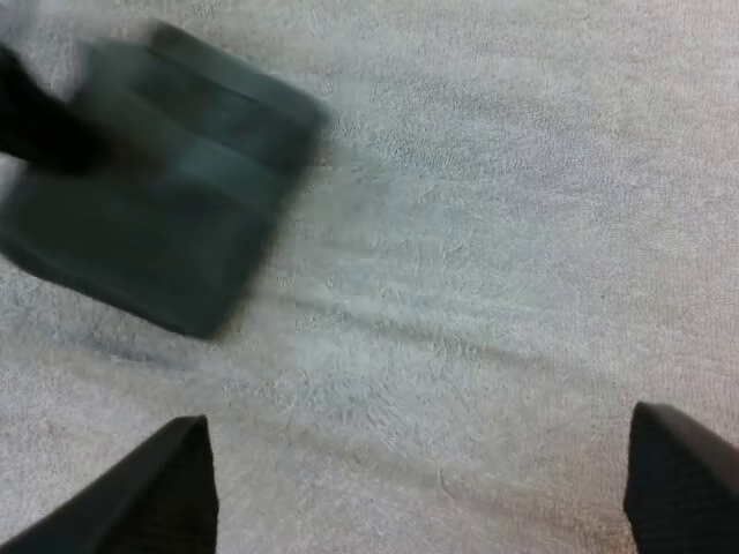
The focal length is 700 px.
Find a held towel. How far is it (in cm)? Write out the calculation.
Location: (162, 225)
Endpoints: (96, 298), (224, 52)
Size in the image = sqrt((224 - 96)**2 + (298 - 52)**2) = 277 px
True size ~ 18.2 cm
Depth = focal length * true size / size in the image = 700 * 18.2 / 277 = 46.0 cm
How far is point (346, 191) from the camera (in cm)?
42.1
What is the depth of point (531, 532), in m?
0.346
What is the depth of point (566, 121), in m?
0.402
